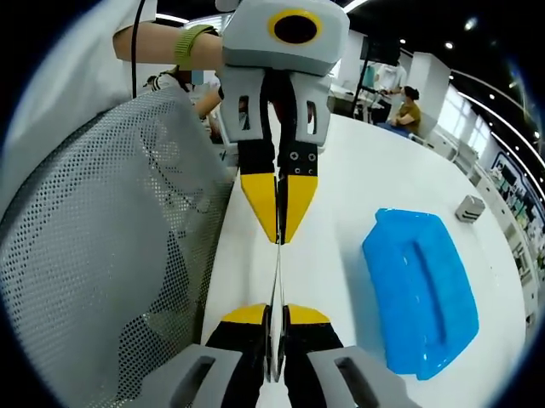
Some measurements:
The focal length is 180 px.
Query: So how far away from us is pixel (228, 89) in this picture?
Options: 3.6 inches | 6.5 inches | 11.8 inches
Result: 3.6 inches
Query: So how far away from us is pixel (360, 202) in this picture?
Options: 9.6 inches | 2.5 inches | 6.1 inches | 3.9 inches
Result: 9.6 inches
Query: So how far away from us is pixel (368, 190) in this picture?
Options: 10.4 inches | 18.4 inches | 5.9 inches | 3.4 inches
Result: 10.4 inches
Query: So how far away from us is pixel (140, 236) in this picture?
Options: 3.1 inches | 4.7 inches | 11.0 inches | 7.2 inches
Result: 4.7 inches
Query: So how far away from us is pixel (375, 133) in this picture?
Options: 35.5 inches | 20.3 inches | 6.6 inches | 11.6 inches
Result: 20.3 inches
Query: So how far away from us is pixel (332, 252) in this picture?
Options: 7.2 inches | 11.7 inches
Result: 7.2 inches
